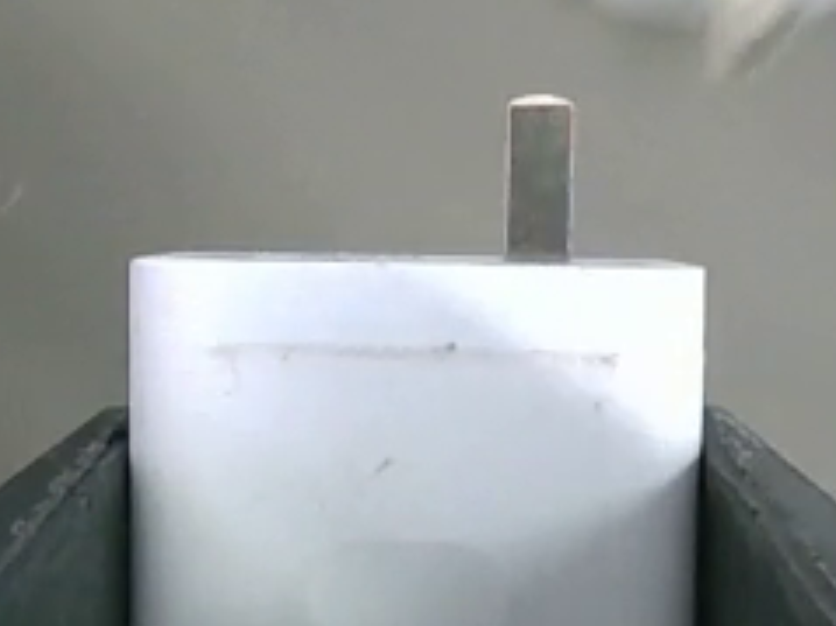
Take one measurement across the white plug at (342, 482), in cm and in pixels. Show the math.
Actual size: about 5.0 cm
Edges: (134, 482), (694, 482)
Size in the image = 694 - 134 = 560 px
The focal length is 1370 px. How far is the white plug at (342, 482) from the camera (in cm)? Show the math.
Distance from the camera = focal length * actual size / size in the image = 1370 * 5.0 / 560 = 12.2 cm
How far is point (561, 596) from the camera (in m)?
0.120
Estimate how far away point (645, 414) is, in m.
0.120
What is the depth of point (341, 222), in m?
0.292
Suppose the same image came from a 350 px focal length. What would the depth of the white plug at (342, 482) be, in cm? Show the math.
Distance from the camera = focal length * actual size / size in the image = 350 * 5.0 / 560 = 3.1 cm
